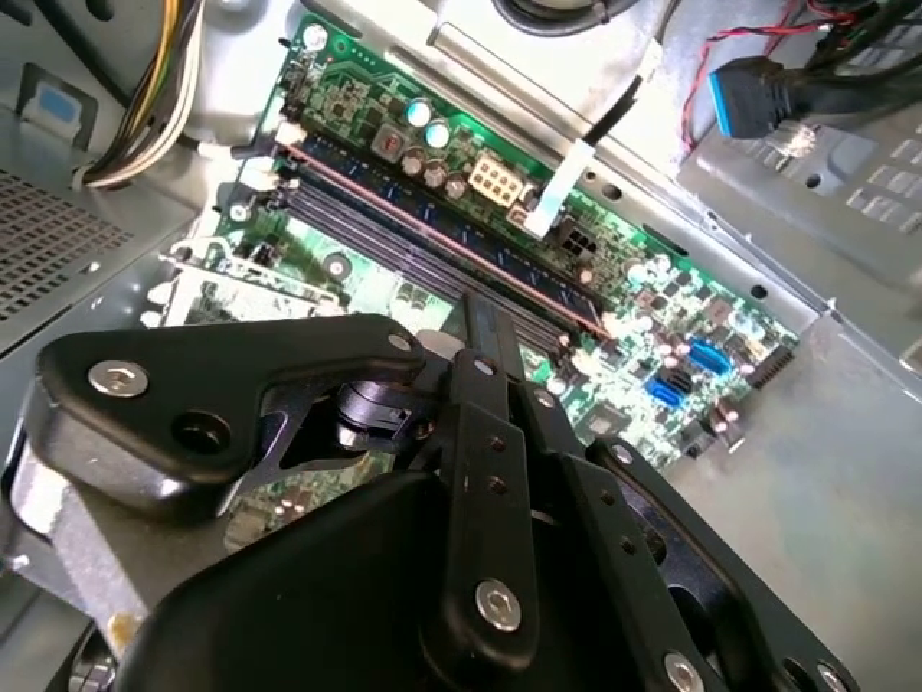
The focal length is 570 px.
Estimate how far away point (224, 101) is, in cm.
21.6
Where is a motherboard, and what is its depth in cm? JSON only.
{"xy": [382, 202], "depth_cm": 19.4}
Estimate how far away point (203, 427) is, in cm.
7.2
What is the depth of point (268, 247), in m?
0.23
